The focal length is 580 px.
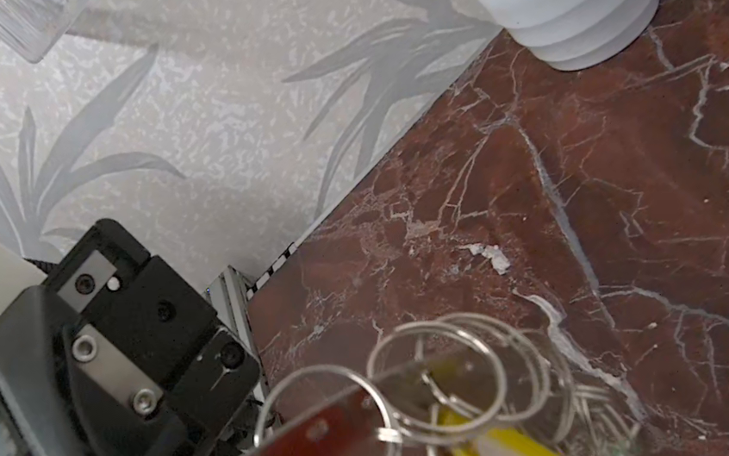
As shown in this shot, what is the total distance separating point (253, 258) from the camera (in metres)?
0.774

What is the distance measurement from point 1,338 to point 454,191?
47.2 centimetres

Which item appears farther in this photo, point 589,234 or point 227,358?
point 589,234

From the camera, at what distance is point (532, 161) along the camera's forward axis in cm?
52.6

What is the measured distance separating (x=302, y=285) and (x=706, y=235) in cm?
36.3

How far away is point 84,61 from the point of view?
596mm

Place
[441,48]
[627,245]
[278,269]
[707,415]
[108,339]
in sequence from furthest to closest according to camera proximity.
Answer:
[441,48], [278,269], [627,245], [707,415], [108,339]

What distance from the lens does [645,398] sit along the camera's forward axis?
0.366 metres

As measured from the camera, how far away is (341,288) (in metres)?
0.590

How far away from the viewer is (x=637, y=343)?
1.267ft

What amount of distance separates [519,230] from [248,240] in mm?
384

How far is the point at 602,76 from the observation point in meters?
0.532

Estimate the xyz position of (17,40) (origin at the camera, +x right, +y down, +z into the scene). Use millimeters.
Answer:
(-298, -151, 461)

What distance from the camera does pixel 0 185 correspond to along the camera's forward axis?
61.4cm

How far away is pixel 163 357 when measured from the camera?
0.541 ft

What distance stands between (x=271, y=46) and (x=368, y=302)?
0.300 m

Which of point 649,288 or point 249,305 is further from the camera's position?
point 249,305

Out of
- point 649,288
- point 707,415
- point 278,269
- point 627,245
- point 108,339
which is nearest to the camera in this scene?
point 108,339

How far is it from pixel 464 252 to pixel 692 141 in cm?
16.6

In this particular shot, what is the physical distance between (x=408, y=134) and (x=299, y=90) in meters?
0.141

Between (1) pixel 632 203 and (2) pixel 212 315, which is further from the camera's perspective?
(1) pixel 632 203

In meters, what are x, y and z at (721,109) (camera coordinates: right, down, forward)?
(0.227, -0.070, 0.446)

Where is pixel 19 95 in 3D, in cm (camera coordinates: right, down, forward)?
(-37.8, -13.7, 58.5)
